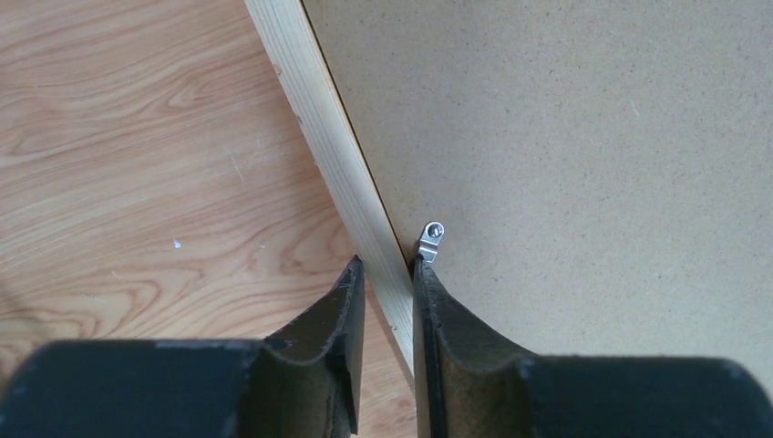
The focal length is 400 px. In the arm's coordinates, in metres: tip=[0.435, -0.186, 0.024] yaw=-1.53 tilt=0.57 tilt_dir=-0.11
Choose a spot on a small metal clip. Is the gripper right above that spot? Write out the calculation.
Small metal clip: at (430, 237)
Spot straight below the gripper: (389, 263)
Offset right in the image ≈ 0.017 m
Offset up in the image ≈ 0.008 m
Image right, in the arm's axes = (cos(yaw), sin(yaw)) = (cos(-1.53), sin(-1.53)) = (0.041, -0.999)
Image up, in the arm's axes = (-sin(yaw), cos(yaw)) = (0.999, 0.041)
Move = offset right × image right + offset up × image up = 0.017 × (0.041, -0.999) + 0.008 × (0.999, 0.041) = (0.009, -0.017) m
New position = tip + move = (0.435, -0.186) + (0.009, -0.017) = (0.444, -0.203) m
Length of the move = √(0.009² + (-0.017)²) = 0.019 m
Lined up (within 0.02 m)? 0.019 < 0.02, so yes
